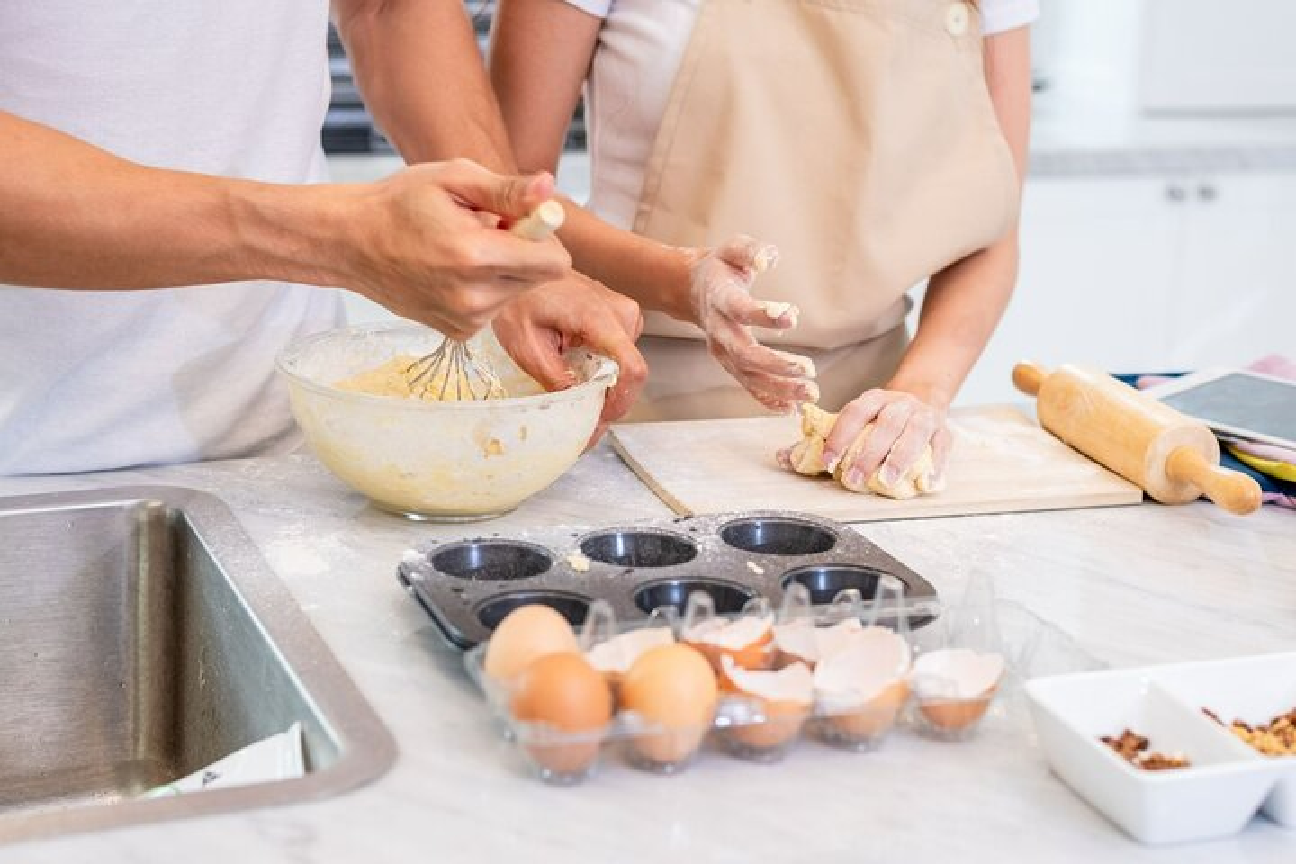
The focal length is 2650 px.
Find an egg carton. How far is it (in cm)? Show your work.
Location: (773, 719)
Edge pixels: (492, 713), (1086, 654)
Apparent size = √((1086 − 492)² + (713 − 654)²) = 597 px
Physical size ≈ 26.2 cm
Distance = focal length × physical size / apparent size = 2650 × 26.2 / 597 = 116.3 cm
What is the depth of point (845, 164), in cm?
168.0
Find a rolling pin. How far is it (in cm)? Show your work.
Location: (1136, 436)
Edge pixels: (1014, 368), (1259, 506)
Apparent size = √((1259 − 1014)² + (506 − 368)²) = 281 px
Physical size ≈ 16.2 cm
Distance = focal length × physical size / apparent size = 2650 × 16.2 / 281 = 152.8 cm
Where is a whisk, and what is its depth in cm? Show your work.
Location: (456, 355)
Edge pixels: (438, 400), (555, 202)
Apparent size = √((555 − 438)² + (400 − 202)²) = 230 px
Physical size ≈ 12.6 cm
Distance = focal length × physical size / apparent size = 2650 × 12.6 / 230 = 145.2 cm
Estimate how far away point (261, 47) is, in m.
1.530
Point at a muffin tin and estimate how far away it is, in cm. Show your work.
Location: (647, 569)
Edge pixels: (402, 584), (920, 576)
Apparent size = √((920 − 402)² + (584 − 576)²) = 518 px
Physical size ≈ 25.5 cm
Distance = focal length × physical size / apparent size = 2650 × 25.5 / 518 = 130.5 cm
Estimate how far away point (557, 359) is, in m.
1.488
